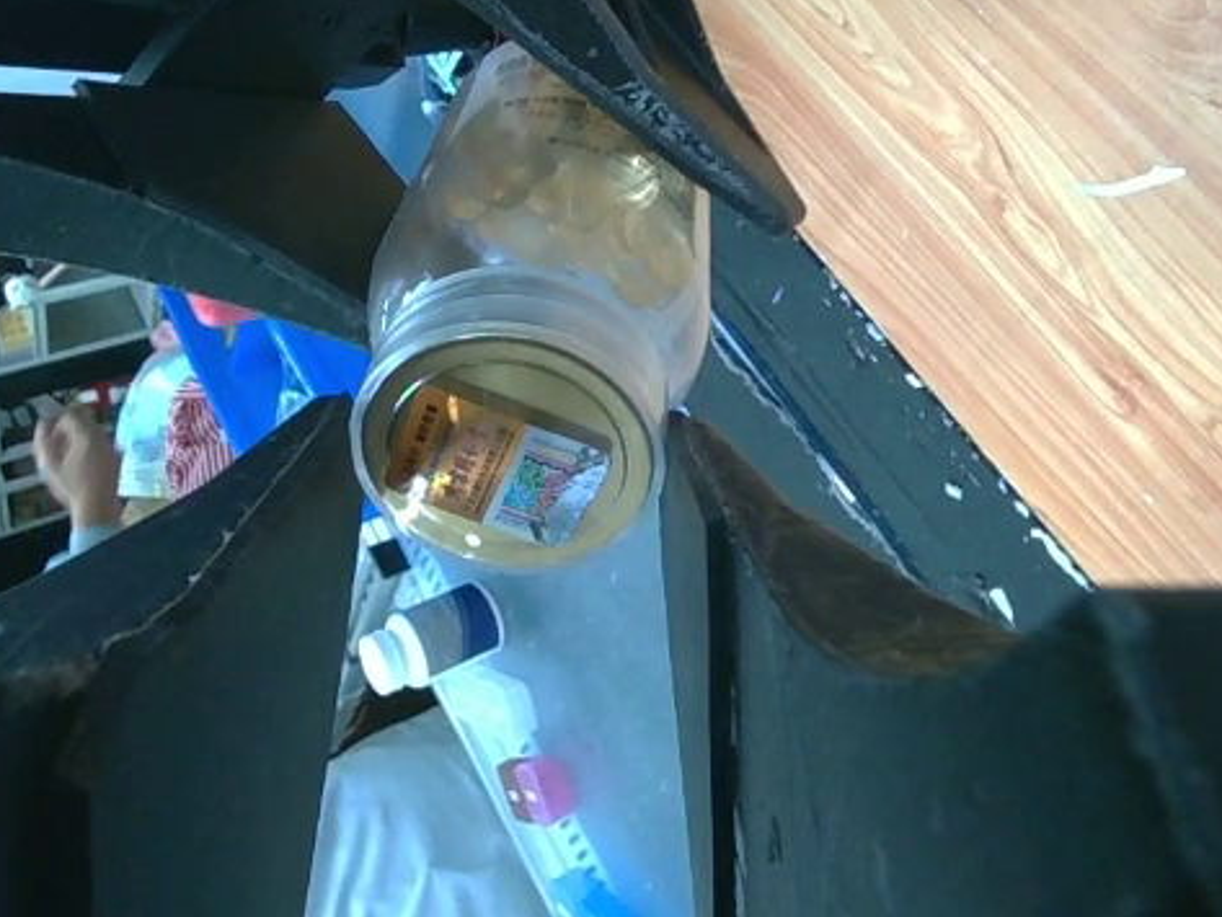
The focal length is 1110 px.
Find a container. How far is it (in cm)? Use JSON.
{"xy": [538, 298], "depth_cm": 13.5}
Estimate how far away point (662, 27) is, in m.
0.19
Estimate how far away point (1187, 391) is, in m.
0.33
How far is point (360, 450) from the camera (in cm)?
13.8
